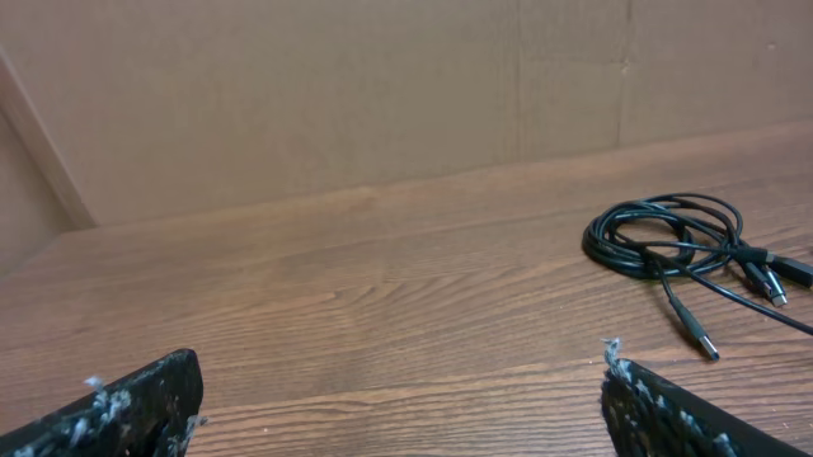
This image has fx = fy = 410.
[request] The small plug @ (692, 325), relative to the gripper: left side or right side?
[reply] Measured against the claw, the small plug @ (692, 325) lies right.
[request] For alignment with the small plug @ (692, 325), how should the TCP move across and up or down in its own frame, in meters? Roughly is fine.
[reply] The sideways and vertical offset from the gripper's axis to the small plug @ (692, 325) is 0.20 m right and 0.12 m down.
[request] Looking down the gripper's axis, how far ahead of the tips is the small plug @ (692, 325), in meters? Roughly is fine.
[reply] Along the gripper's pointing direction, the small plug @ (692, 325) lies ahead of the fingertips by 0.16 m.
